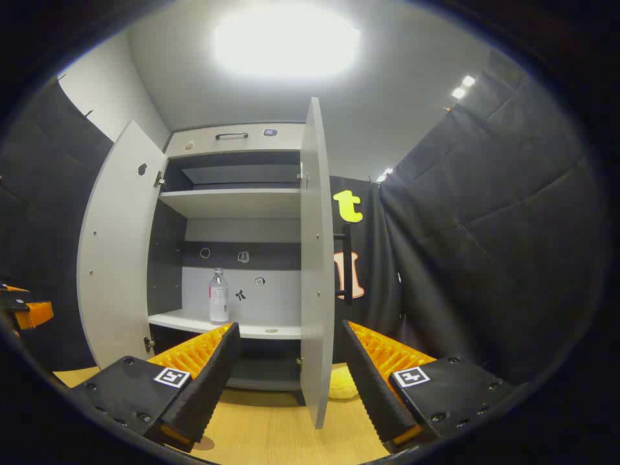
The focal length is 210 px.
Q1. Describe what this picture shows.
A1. A fisheye view past a gripper's orange ribbed fingers shows a pale cabinet with a clear bottle on one of its shelves, standing on a light wood surface with dark curtains around it.

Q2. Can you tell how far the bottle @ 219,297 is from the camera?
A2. Roughly 21.1 inches

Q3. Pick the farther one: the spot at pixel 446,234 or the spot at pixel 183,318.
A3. The spot at pixel 446,234

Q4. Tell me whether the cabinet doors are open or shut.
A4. Both cabinet doors are open.

